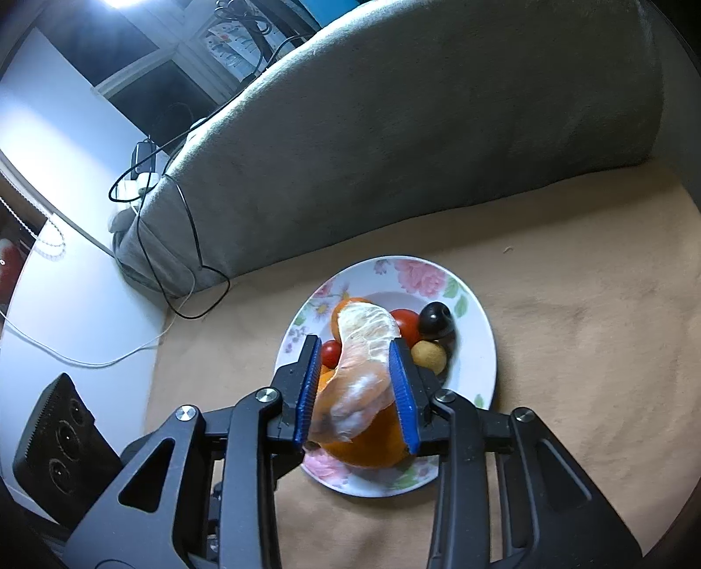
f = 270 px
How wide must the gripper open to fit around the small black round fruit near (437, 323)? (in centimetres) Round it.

2 centimetres

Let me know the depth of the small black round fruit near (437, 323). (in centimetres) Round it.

16 centimetres

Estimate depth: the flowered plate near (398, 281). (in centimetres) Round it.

21 centimetres

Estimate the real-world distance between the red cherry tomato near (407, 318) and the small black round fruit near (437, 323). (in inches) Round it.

1 inch

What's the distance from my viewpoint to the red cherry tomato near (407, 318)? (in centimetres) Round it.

18 centimetres

